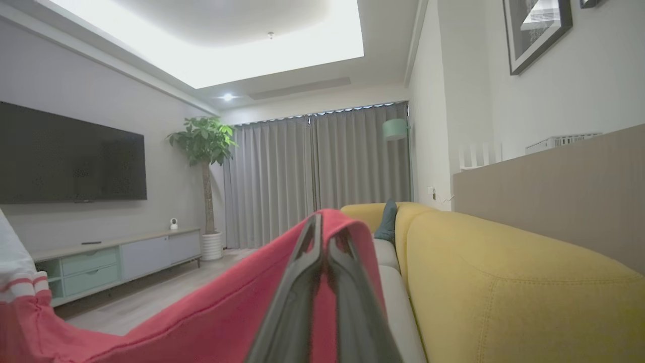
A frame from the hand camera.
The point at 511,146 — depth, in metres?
I'd estimate 1.365 metres.
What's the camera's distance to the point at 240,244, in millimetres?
Maybe 4216 millimetres.
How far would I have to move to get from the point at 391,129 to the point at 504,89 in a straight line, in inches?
Best guess: 66.0 inches.
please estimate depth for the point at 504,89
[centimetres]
Depth: 139.7 centimetres.
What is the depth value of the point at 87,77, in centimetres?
Looks like 224.0 centimetres.
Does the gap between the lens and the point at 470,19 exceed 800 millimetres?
Yes.
